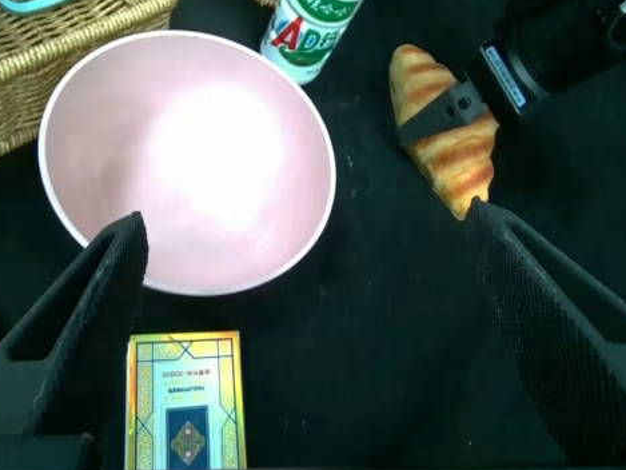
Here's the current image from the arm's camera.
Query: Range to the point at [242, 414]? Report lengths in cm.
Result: approximately 22.7 centimetres
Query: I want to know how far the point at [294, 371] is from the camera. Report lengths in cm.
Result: approximately 26.2 centimetres
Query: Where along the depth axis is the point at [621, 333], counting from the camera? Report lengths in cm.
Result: approximately 8.3 centimetres
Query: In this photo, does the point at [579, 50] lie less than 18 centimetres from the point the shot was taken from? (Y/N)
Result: N
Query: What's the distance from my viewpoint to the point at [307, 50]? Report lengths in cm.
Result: approximately 31.1 centimetres
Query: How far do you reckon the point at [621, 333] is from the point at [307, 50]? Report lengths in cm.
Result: approximately 27.9 centimetres
